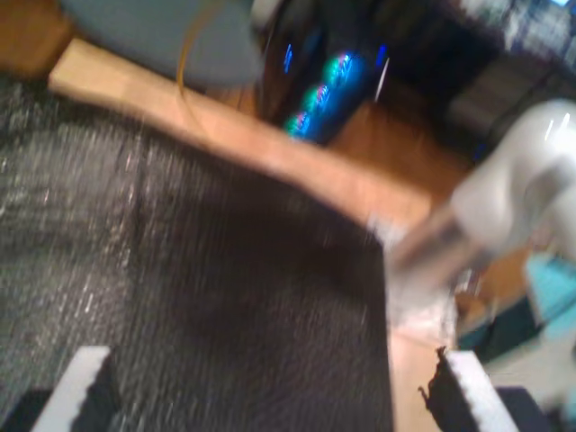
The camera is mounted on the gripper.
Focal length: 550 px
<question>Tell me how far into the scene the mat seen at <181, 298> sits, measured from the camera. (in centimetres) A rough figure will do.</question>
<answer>Approximately 46 cm.</answer>
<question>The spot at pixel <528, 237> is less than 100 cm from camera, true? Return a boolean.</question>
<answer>True</answer>
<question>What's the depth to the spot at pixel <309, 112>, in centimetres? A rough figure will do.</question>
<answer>The camera is 194 cm from the spot at pixel <309, 112>.</answer>
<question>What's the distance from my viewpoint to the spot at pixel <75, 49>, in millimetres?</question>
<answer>Its depth is about 688 mm.</answer>
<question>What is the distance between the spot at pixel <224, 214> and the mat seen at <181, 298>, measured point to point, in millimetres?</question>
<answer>~105 mm</answer>
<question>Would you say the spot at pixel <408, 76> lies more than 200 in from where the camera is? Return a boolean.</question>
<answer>False</answer>
